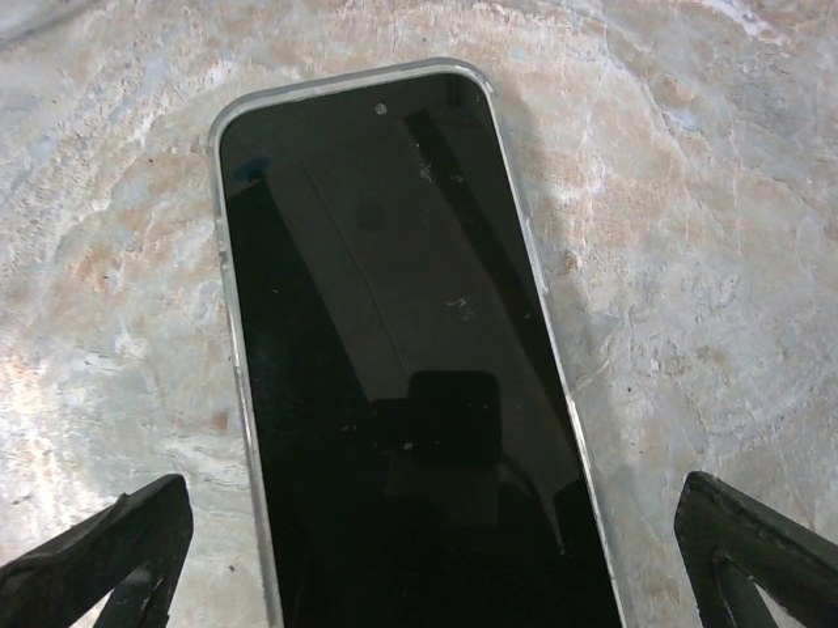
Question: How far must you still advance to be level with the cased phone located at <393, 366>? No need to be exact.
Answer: ~29 millimetres

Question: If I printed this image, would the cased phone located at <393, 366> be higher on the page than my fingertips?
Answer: Yes

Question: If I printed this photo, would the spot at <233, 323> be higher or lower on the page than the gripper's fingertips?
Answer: Higher

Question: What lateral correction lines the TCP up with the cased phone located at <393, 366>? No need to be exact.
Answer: Left by 9 millimetres

